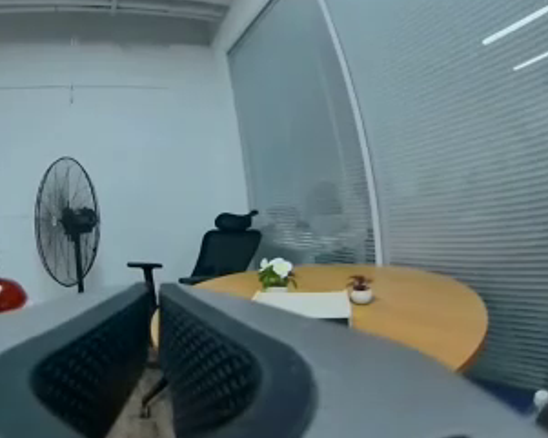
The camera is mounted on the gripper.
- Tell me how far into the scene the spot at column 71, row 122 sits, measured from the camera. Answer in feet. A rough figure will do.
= 5
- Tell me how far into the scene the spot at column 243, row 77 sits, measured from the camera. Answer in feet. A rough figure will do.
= 7
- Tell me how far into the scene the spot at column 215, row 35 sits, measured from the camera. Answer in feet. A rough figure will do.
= 7
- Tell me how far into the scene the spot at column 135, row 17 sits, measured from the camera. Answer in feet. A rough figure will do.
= 6
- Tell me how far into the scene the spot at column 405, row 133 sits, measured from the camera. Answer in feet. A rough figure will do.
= 4
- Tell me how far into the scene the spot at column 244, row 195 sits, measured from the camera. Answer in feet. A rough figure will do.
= 7
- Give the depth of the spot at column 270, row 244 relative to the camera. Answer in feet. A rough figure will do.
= 7
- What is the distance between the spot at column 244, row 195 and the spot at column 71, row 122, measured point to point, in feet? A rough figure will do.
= 5
